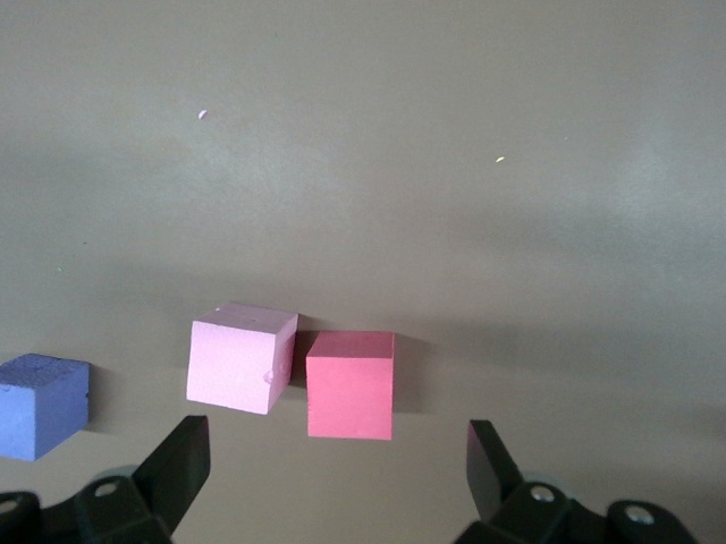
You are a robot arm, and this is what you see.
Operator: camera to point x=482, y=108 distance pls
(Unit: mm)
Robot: 319
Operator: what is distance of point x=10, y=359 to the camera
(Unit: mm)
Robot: 387
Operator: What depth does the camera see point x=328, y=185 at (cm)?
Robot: 33.8
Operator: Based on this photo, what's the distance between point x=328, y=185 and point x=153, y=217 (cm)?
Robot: 14.5
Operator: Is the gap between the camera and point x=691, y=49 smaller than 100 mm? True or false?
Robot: false
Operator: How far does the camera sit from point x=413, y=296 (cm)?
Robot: 34.8
